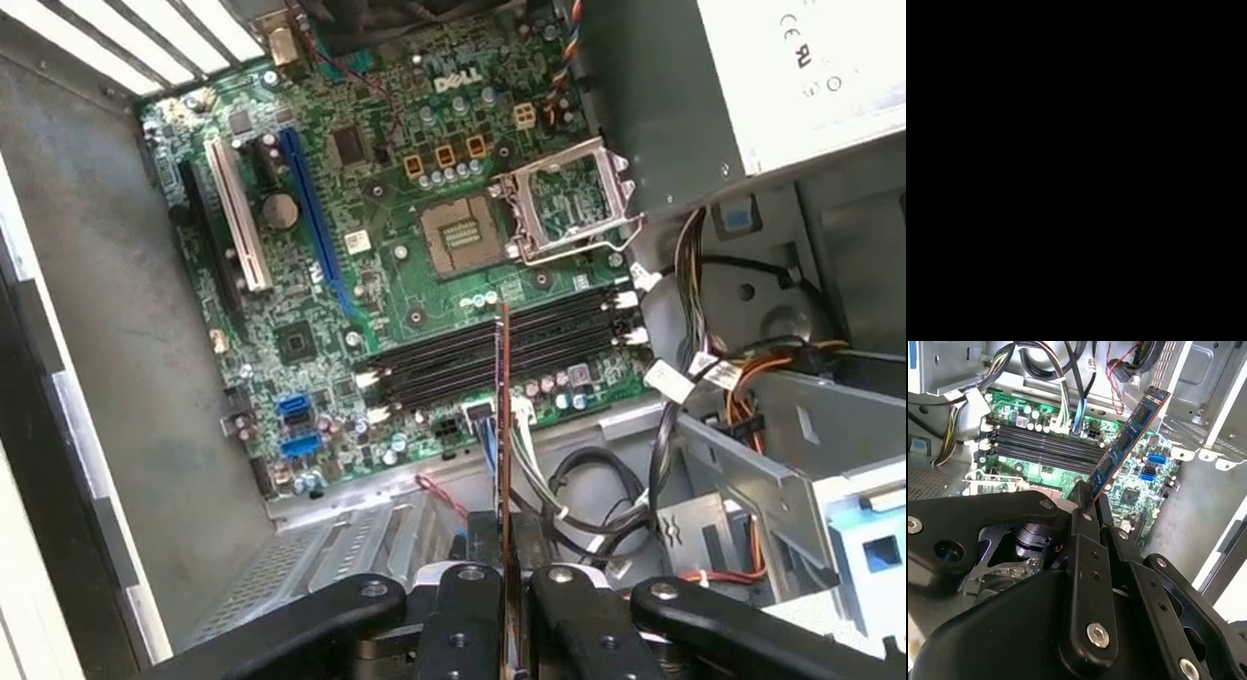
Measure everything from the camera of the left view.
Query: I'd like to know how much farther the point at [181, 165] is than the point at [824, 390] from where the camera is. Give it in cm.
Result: 7.9 cm
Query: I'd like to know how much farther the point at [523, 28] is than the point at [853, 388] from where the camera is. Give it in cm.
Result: 7.6 cm
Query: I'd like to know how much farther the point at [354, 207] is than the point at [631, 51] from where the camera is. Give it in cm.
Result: 8.1 cm
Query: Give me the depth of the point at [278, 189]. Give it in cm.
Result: 34.4 cm
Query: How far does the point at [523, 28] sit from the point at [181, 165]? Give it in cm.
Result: 20.6 cm
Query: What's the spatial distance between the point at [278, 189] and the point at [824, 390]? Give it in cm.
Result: 29.8 cm
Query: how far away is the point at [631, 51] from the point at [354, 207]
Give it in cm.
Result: 16.6 cm
